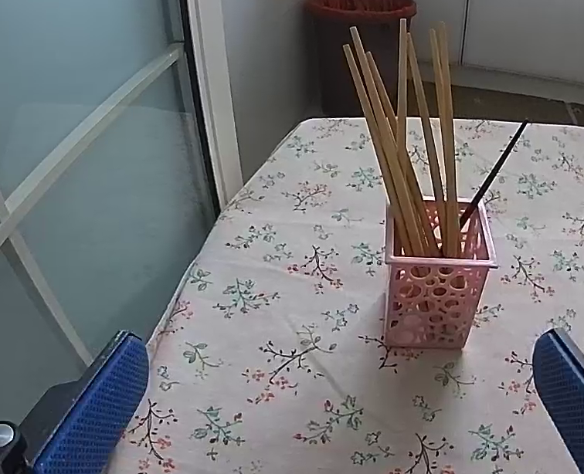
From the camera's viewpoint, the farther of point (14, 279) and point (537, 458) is point (537, 458).
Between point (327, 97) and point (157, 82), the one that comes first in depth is point (157, 82).
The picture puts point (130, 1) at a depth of 33.9 centimeters.
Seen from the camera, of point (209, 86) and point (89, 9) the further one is point (209, 86).
